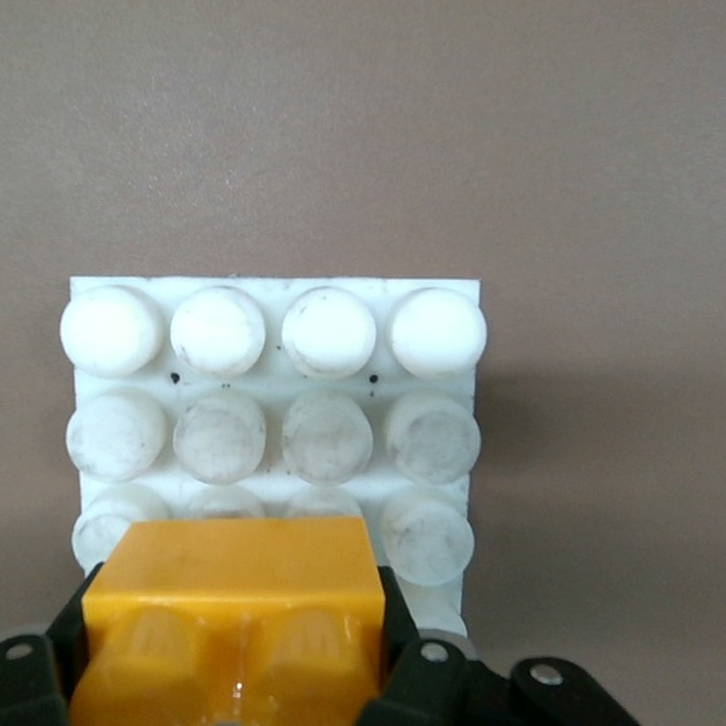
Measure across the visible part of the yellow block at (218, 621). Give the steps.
Real span ≈ 6.1 cm
Edge pixels: (85, 621), (381, 621)
Span in the image = 381 - 85 = 296 px
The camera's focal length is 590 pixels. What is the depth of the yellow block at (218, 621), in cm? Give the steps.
Depth = focal length × real span / span in the image = 590 × 6.1 / 296 = 12.2 cm
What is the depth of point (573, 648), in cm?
20.6
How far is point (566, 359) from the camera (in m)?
0.190
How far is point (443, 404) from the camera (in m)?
0.174
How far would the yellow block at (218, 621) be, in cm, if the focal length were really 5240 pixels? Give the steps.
Depth = focal length × real span / span in the image = 5240 × 6.1 / 296 = 108.0 cm
